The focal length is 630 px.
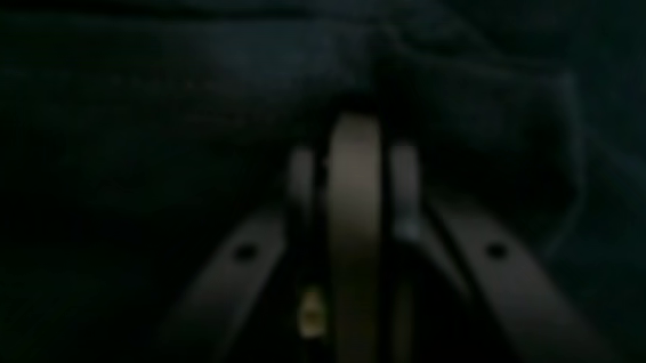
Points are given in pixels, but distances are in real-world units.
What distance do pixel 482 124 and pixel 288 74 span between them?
37mm

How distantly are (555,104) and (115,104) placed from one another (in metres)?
0.08

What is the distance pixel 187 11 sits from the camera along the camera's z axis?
0.383 ft

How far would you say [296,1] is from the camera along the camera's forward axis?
0.12 metres

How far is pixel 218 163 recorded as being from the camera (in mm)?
120

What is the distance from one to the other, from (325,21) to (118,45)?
3.7cm

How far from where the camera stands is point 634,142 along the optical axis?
0.12m

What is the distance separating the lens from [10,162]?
0.12 m

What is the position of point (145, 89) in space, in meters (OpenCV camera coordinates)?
(-0.032, -0.016, 0.115)

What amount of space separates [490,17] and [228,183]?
0.06 metres

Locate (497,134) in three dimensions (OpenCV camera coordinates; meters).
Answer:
(0.032, -0.009, 0.113)

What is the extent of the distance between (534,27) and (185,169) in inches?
2.83

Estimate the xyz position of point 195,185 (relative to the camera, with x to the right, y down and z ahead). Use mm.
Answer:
(-24, 1, 121)

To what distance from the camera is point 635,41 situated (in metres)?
0.12

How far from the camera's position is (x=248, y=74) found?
0.11 m

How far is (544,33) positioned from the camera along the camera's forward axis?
118 millimetres

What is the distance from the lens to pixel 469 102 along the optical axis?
0.11 meters
